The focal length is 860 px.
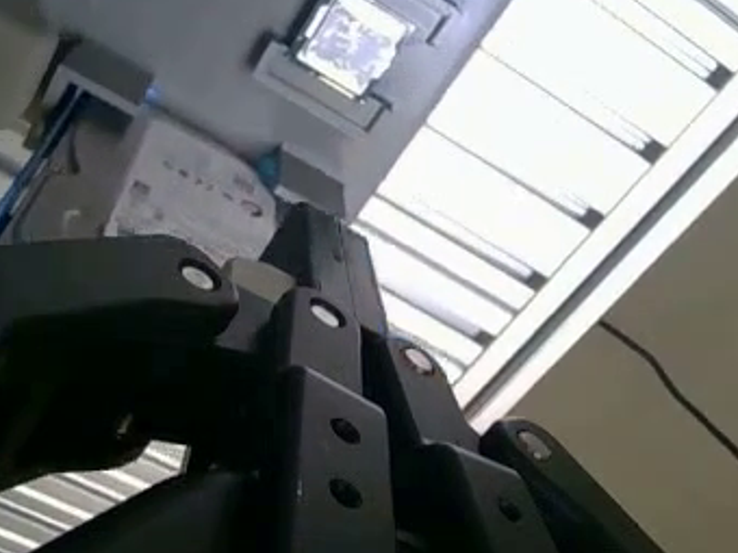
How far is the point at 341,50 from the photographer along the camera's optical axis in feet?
1.092

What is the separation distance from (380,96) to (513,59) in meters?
0.057

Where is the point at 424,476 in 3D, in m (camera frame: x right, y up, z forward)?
(0.006, -0.023, 0.100)

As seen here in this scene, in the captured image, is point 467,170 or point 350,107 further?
point 467,170

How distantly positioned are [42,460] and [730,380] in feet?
5.164

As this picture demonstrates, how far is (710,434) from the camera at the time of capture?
5.170 feet

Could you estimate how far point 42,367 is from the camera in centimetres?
9.0

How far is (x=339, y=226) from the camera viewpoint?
0.160 meters

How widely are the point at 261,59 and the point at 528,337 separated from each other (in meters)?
0.198

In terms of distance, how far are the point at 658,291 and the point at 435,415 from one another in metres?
1.371

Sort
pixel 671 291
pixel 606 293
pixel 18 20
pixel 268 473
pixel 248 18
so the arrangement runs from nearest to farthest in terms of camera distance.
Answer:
pixel 268 473 < pixel 18 20 < pixel 248 18 < pixel 606 293 < pixel 671 291

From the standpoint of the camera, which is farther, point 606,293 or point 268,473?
point 606,293

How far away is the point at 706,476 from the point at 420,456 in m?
1.684

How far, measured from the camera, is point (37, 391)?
0.299 feet

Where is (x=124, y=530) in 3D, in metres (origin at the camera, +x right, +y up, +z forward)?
(-0.022, -0.022, 0.074)

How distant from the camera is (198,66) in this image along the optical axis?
342 millimetres

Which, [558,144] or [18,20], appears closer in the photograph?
[18,20]

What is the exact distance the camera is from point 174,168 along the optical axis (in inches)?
12.46

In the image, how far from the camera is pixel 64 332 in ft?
0.294

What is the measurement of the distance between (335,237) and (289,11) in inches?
8.06

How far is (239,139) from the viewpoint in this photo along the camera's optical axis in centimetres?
35.9

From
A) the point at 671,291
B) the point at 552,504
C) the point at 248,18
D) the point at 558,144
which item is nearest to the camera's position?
the point at 552,504

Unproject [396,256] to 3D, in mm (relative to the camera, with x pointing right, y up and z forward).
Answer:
(12, 9, 406)
